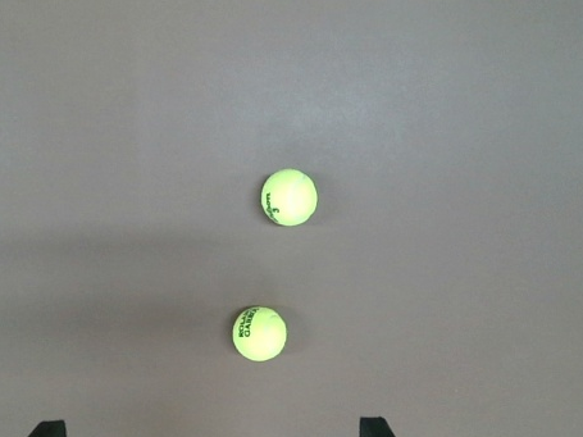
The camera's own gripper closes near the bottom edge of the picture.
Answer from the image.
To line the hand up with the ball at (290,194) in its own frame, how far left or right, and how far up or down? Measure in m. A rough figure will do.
Right by 0.07 meters, up by 0.07 meters
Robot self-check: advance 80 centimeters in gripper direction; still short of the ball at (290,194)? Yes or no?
No
